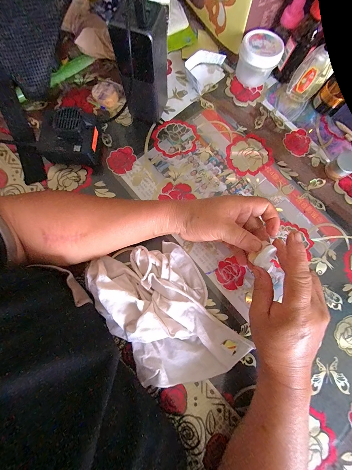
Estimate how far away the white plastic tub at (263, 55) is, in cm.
33.9
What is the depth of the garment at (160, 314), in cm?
25.4
